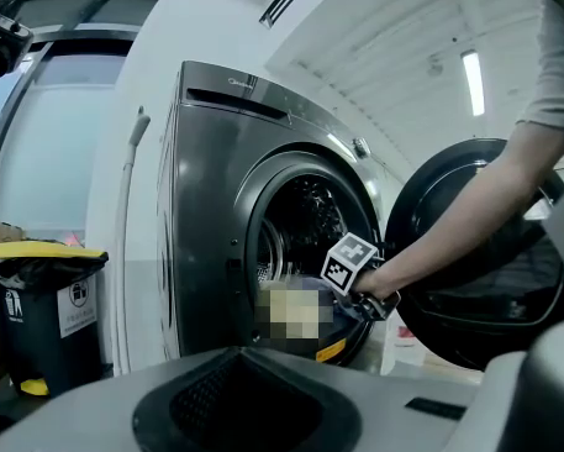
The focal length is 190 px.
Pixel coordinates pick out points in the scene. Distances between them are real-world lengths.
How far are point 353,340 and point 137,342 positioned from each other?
761 millimetres

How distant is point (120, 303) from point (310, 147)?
20.78 inches

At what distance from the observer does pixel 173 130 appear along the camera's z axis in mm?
222

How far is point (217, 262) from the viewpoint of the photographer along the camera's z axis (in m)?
0.222

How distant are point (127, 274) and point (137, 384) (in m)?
0.720

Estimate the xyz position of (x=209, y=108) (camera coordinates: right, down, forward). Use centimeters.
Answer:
(-10.2, -18.7, 25.5)

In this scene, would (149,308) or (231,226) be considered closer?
(231,226)

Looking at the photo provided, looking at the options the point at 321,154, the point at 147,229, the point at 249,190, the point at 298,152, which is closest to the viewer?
the point at 249,190

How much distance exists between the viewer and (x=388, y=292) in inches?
12.51

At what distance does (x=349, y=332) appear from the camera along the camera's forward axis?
0.413 meters

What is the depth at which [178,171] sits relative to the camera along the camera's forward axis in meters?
0.210

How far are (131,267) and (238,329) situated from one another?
605mm

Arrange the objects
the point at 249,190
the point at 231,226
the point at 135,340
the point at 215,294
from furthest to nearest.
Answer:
1. the point at 135,340
2. the point at 249,190
3. the point at 231,226
4. the point at 215,294

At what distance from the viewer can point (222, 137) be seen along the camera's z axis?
0.256 meters

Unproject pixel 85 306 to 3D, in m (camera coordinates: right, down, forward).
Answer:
(-0.709, 0.282, 0.401)

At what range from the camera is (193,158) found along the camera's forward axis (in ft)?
0.735

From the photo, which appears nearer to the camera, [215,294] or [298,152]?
[215,294]

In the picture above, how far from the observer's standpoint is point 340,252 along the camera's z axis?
340mm

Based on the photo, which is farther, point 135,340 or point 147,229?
point 147,229

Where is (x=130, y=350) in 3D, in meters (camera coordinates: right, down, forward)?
(-0.573, 0.480, 0.466)

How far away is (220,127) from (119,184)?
820 mm

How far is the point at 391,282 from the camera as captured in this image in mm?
310

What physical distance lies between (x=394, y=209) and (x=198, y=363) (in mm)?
545
